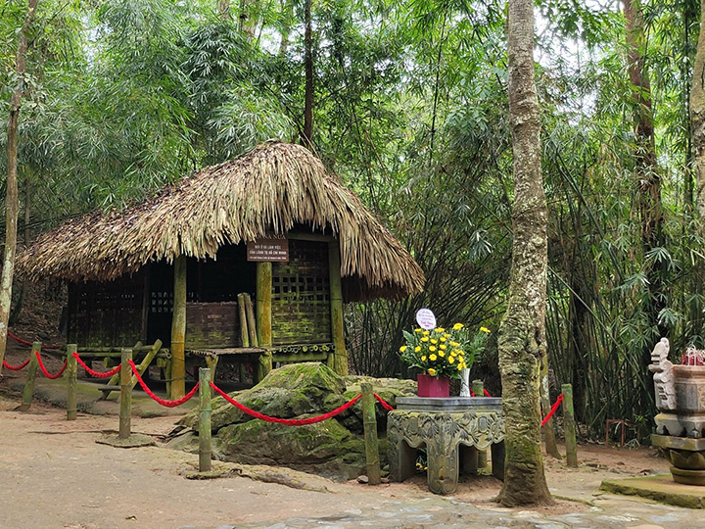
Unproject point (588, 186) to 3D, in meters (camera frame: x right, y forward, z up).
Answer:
(2.96, 8.79, 0.98)

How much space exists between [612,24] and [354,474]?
639 centimetres

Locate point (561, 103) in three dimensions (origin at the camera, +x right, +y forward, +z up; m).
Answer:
(2.59, 8.69, 1.99)

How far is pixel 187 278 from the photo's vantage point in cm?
1131

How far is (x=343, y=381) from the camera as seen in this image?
23.2ft

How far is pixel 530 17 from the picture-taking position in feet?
16.9

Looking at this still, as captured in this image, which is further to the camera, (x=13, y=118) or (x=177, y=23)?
(x=177, y=23)

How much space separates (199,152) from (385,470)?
768 centimetres

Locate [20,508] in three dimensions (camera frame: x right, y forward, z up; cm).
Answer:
(-201, 429, -148)

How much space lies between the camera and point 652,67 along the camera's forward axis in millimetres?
8458

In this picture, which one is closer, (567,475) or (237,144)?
(567,475)

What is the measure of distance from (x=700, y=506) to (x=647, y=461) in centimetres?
341

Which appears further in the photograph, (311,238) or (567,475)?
(311,238)

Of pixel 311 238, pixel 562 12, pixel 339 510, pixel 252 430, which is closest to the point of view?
pixel 339 510

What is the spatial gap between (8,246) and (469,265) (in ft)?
20.0

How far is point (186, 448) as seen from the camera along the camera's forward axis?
21.3ft

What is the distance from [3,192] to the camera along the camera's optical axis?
1331 cm

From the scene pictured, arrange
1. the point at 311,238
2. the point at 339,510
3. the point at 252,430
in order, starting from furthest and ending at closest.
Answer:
the point at 311,238, the point at 252,430, the point at 339,510

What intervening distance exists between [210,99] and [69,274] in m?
3.53

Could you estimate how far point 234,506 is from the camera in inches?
183

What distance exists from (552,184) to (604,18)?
2017mm

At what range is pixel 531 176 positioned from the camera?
4985 mm

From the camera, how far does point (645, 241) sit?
8536mm
